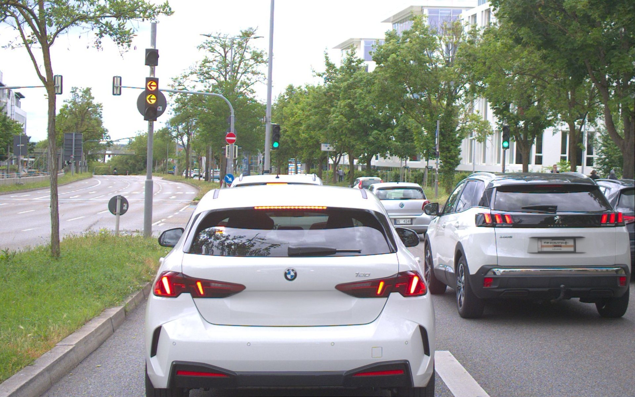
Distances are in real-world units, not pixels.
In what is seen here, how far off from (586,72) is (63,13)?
22.8 meters

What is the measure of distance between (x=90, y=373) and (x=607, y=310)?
5.32 m

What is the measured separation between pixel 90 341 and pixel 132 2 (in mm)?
7088

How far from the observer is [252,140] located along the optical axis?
6522 cm

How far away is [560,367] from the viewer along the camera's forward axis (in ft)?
30.8

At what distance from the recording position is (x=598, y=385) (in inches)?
334

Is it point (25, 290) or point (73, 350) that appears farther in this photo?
point (25, 290)

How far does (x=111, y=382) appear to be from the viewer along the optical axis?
28.1 feet

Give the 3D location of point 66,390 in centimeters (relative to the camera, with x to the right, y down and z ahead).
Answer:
(-178, 140, 814)

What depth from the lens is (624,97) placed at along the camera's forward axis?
31.8 m

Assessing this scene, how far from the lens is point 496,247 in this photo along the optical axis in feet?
36.8

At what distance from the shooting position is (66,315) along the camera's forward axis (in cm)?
1047

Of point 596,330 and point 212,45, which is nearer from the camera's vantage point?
point 596,330

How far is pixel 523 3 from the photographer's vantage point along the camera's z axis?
3165 centimetres

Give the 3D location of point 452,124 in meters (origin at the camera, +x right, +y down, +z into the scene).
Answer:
(7.90, -4.01, 65.29)

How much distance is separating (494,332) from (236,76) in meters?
68.8

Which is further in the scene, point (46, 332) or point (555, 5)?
point (555, 5)

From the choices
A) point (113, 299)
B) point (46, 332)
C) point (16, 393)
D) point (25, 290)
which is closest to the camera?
point (16, 393)

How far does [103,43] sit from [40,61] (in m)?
1.10

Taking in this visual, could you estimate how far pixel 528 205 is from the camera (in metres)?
11.1

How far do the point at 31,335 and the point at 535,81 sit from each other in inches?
1206

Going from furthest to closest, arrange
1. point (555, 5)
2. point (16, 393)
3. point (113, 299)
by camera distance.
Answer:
point (555, 5) > point (113, 299) > point (16, 393)

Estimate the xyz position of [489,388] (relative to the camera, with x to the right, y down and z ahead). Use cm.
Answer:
(130, 144, 847)
